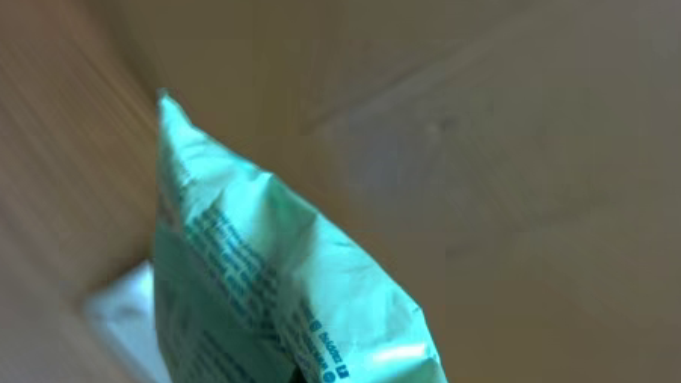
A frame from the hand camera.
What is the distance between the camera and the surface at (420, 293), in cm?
42.7
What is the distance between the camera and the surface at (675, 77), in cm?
29.1
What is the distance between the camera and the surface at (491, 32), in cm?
32.5
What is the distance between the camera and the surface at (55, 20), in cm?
39.6
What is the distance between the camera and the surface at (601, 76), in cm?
30.8
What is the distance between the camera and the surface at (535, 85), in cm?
32.6
